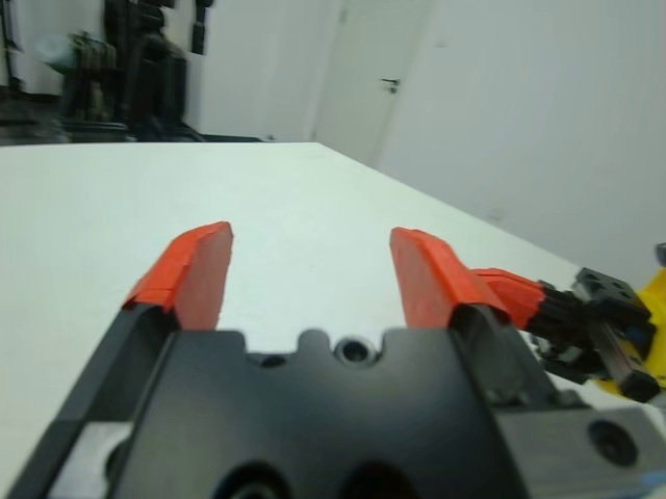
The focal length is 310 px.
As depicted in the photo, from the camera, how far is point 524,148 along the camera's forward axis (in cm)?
180.6

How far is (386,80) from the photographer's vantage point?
7.599 ft

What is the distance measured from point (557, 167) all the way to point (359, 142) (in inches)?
55.12

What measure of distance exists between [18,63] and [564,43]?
11.255 feet

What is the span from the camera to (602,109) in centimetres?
152.6

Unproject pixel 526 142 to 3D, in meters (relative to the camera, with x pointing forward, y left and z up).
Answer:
(1.796, -1.220, 0.691)

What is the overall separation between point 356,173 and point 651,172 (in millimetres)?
1725

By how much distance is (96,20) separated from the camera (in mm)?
2247

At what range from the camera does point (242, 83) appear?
93.76 inches

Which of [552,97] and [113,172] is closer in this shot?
[113,172]

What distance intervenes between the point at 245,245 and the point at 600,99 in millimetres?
2074

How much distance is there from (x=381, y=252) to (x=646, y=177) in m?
1.892

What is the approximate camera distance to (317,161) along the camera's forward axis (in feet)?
2.255

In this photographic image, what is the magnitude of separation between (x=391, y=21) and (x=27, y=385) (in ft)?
9.098

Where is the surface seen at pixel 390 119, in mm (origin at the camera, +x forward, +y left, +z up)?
(2359, -574, 1083)

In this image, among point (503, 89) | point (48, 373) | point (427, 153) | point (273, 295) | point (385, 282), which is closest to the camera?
point (48, 373)

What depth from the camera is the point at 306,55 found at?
252.4 cm

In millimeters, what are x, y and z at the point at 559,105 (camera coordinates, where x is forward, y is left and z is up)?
(1645, -1306, 839)

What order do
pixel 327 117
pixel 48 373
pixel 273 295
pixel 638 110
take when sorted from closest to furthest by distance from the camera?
1. pixel 48 373
2. pixel 273 295
3. pixel 638 110
4. pixel 327 117

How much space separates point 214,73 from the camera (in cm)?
223.3

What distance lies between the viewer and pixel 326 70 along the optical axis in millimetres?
2682

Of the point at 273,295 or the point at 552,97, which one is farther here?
the point at 552,97
